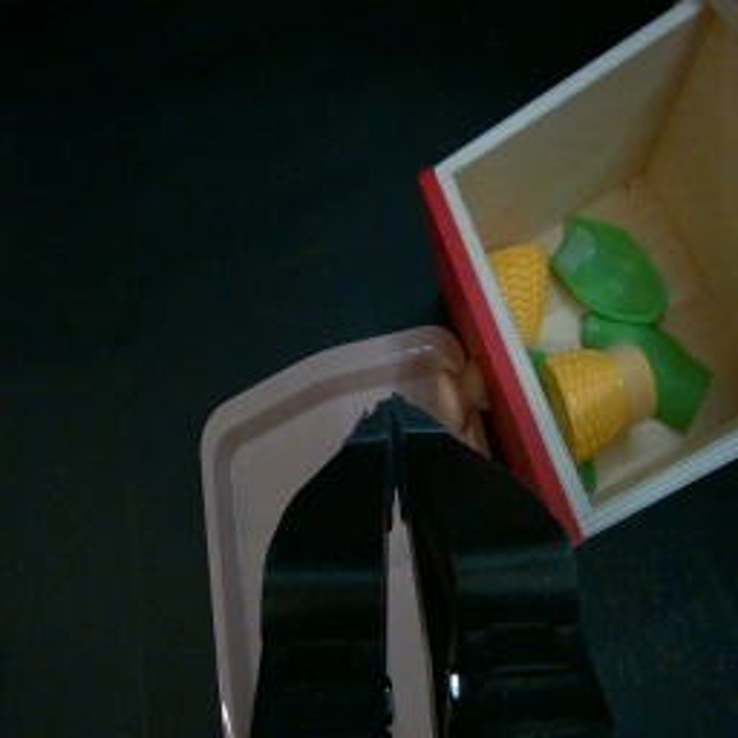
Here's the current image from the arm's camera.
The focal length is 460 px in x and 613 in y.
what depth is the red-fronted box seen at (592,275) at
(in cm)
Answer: About 22.6 cm
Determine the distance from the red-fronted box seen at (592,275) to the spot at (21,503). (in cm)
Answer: About 35.6 cm
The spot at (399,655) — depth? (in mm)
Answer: About 226 mm
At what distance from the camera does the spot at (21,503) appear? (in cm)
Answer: About 29.0 cm
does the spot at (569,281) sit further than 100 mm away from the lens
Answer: Yes
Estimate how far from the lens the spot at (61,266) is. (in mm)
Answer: About 325 mm
